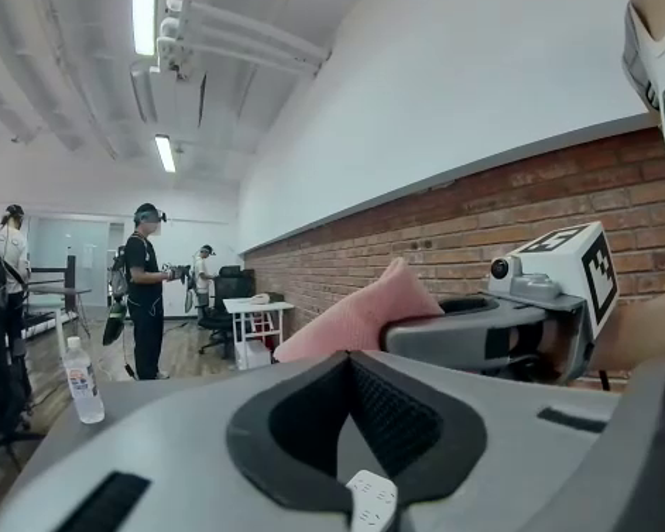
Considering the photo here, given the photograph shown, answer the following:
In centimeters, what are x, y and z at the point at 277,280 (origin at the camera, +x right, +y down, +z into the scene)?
(-67.6, 17.8, 259.8)

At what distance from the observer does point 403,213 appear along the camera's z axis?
3.200ft

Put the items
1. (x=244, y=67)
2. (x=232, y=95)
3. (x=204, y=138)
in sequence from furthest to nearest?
(x=204, y=138)
(x=232, y=95)
(x=244, y=67)

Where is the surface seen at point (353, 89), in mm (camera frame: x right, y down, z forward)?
(122, -1086, 1063)

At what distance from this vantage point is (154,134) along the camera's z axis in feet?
7.538

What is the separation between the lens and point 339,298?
1.449 m

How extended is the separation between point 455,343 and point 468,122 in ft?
2.546

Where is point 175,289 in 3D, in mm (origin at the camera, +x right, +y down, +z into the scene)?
(-3424, 577, 4135)

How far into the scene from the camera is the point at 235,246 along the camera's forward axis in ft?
15.589

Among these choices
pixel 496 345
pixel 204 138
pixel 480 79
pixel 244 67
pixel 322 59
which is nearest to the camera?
pixel 496 345

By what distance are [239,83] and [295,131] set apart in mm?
1159

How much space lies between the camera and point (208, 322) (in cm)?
263.9

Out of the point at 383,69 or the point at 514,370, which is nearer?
the point at 514,370

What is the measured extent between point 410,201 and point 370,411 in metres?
0.985

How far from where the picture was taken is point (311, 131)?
1.544 metres

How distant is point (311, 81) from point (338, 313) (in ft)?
7.579

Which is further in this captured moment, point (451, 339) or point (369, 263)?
point (369, 263)

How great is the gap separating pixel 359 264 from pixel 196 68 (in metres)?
2.560

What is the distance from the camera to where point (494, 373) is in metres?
0.097

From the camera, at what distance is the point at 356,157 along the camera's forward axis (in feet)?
3.464

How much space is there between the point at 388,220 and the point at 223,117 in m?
3.048

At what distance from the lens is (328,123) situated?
1316mm

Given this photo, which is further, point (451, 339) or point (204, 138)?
point (204, 138)
